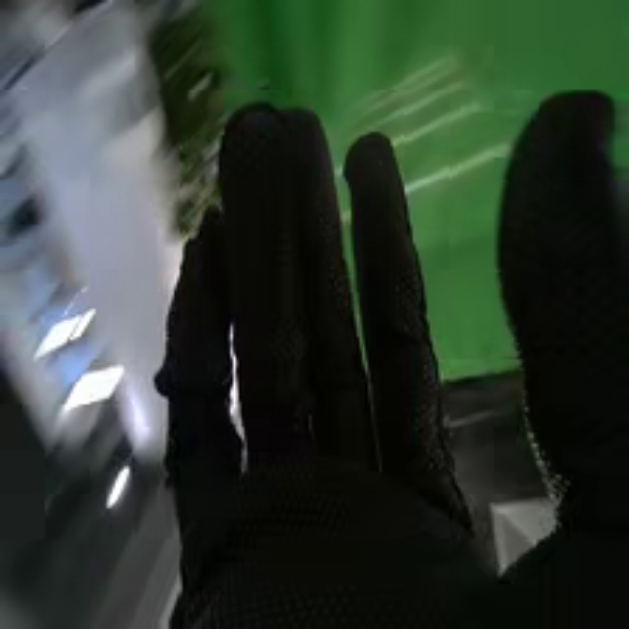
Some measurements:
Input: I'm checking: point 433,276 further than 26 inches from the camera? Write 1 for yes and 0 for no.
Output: 1
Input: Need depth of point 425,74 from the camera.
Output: 109 centimetres.
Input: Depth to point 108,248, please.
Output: 285 centimetres.
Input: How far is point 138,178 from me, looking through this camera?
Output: 261 centimetres.
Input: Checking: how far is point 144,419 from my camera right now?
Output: 335 centimetres.
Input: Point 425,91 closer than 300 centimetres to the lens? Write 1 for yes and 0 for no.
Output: 1
